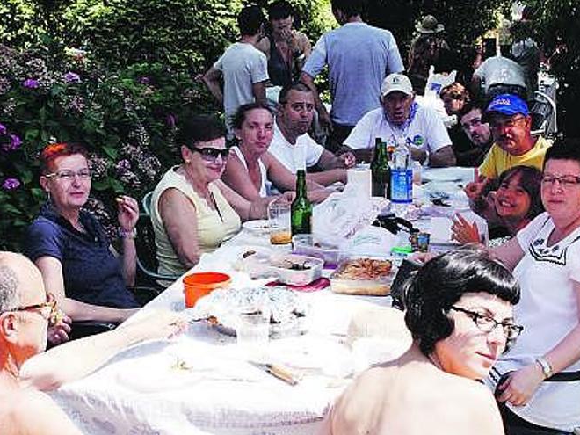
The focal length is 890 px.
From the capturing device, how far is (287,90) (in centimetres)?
545

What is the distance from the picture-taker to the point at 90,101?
5579 mm

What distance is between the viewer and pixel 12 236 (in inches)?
193

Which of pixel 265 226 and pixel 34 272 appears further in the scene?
pixel 265 226

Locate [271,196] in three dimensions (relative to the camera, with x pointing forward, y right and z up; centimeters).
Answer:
(506, -11, 12)

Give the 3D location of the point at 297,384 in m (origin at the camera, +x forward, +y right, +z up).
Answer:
(2.34, 0.02, -0.44)

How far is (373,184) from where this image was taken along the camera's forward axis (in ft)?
16.2

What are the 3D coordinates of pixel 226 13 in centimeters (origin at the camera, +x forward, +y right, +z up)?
(966, -69, 222)

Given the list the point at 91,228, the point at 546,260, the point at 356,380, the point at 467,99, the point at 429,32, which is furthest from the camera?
the point at 429,32

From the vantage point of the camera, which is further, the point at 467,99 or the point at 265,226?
the point at 467,99

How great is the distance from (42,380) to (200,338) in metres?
0.52

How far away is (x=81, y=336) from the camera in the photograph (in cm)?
342

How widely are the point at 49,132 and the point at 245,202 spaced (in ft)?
4.54

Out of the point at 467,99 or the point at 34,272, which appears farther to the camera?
the point at 467,99

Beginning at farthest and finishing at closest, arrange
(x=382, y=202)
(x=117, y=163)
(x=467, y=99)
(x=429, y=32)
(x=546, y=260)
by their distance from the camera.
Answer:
(x=429, y=32) > (x=467, y=99) > (x=117, y=163) > (x=382, y=202) > (x=546, y=260)

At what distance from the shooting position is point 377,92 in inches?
266

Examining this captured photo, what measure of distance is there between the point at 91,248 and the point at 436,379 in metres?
2.04

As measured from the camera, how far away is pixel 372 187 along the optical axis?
4870 mm

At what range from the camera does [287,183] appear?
17.5 feet

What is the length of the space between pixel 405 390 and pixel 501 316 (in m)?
0.31

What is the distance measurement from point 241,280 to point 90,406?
1.04 meters

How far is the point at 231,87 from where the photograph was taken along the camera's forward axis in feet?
22.9

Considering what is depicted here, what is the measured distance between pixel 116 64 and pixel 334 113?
3249 mm
